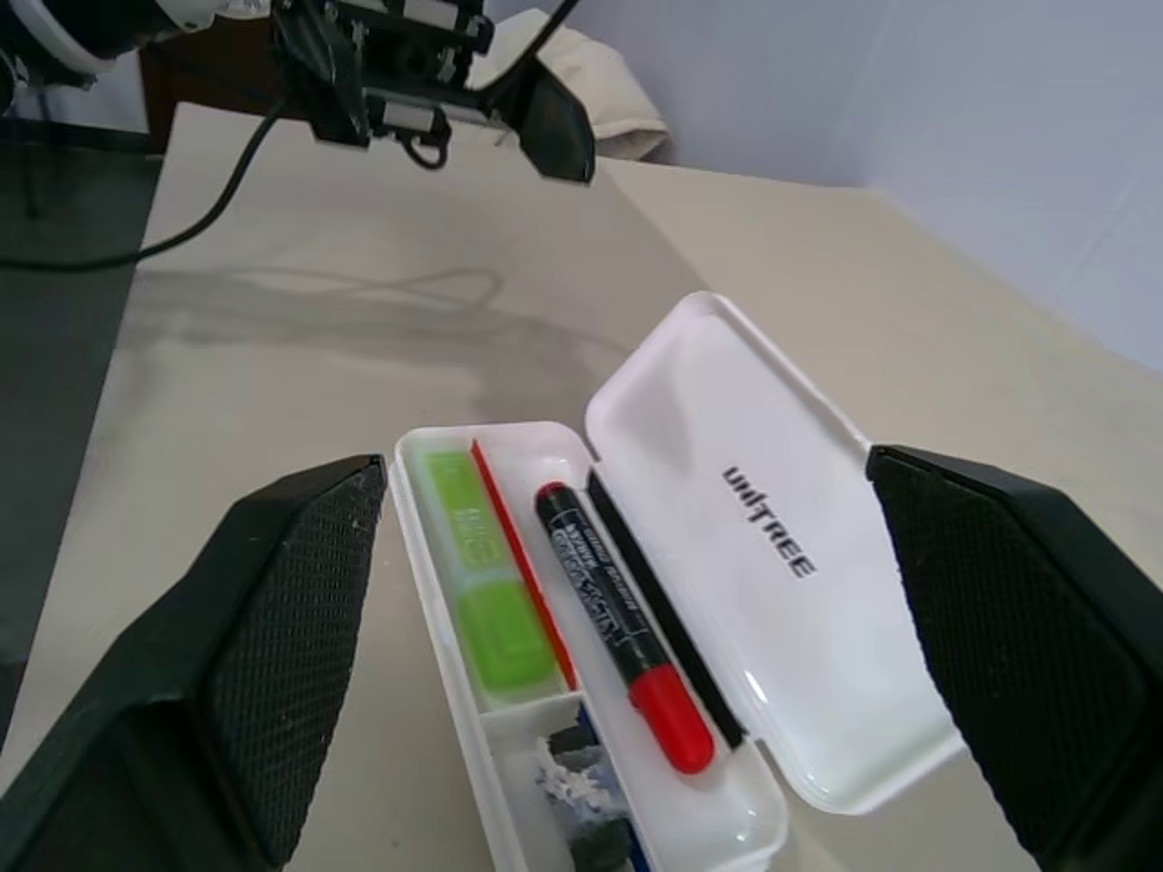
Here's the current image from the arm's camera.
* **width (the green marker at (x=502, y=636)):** 2.6 cm
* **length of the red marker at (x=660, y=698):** 12.6 cm
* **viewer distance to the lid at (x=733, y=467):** 27.6 cm
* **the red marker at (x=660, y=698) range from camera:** 23.5 cm
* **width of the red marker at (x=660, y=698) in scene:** 1.6 cm
